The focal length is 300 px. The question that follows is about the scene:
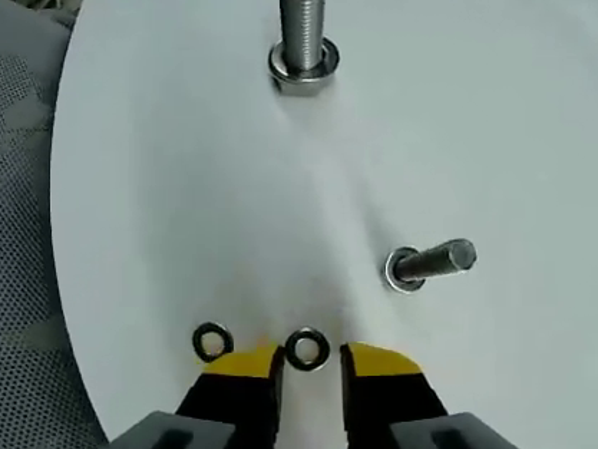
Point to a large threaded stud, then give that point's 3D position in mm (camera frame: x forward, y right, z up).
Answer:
[304, 22], at (107, 2, 85)

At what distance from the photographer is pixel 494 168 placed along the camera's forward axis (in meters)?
0.141

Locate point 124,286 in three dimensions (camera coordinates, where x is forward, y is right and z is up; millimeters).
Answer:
(132, -88, -32)

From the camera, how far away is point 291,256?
134 mm

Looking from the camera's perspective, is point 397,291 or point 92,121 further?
point 92,121

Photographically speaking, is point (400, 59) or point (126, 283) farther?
point (400, 59)

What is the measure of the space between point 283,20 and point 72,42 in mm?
224

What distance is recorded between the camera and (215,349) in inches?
4.92

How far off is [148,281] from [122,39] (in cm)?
18.5

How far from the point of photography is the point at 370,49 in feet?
0.524

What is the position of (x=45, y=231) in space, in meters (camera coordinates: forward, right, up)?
(0.149, -0.168, -0.007)

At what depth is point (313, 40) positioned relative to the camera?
0.119m

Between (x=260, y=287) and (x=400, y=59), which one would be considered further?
(x=400, y=59)

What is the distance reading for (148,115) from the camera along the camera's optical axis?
0.153 meters

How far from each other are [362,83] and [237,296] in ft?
0.421

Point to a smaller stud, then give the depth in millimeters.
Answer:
(430,261), 87 millimeters

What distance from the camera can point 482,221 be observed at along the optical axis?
0.135 m

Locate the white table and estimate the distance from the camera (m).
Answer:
[509, 86], 0.154 m

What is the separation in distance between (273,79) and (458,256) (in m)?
0.134

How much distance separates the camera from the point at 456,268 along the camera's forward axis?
0.072 meters
